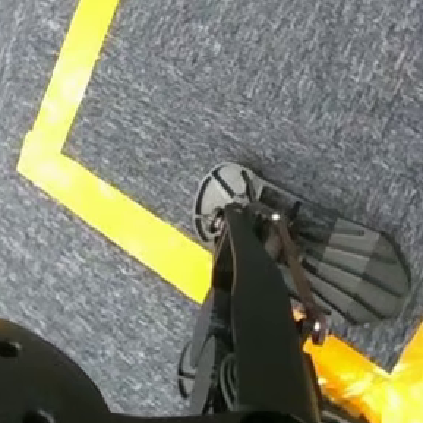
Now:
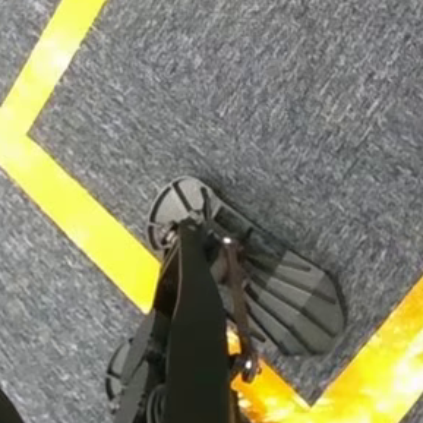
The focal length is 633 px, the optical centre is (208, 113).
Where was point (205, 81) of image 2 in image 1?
[227, 66]
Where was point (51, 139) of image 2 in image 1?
[86, 152]
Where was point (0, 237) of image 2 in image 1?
[52, 258]
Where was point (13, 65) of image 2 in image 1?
[38, 86]
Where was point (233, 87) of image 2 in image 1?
[256, 66]
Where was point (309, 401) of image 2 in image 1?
[387, 368]
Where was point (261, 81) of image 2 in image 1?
[283, 55]
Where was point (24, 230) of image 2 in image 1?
[73, 247]
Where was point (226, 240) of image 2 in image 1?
[274, 217]
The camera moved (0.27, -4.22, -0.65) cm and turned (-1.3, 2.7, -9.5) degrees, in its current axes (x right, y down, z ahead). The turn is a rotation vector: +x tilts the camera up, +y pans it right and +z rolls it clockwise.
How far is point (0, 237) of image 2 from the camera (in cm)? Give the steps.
Same point in image 1: (52, 258)
Lens distortion: small
With the camera's turn undone = (52, 258) rotated by (1.3, -2.7, 9.5) degrees = (0, 214)
Disparity in y = 214 − 237 = -23 px
Pixels from centre = 214 − 113 = 101 px
Depth = (focal length × move down − pixels from centre × move ahead) / disparity = (633 × (-4.22) − 101 × (-0.65)) / (-23) = (-2671.26 − (-65.65)) / (-23) = -2605.61 / (-23) = 113.3 cm
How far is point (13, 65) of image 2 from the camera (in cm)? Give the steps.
Same point in image 1: (38, 86)
Lens distortion: small
With the camera's turn undone = (38, 86) rotated by (1.3, -2.7, 9.5) degrees = (14, 41)
Disparity in y = 41 − 65 = -24 px
Pixels from centre = 41 − 113 = -72 px
Depth = (focal length × move down − pixels from centre × move ahead) / disparity = (633 × (-4.22) − (-72) × (-0.65)) / (-24) = (-2671.26 − 46.8) / (-24) = -2718.06 / (-24) = 113.3 cm
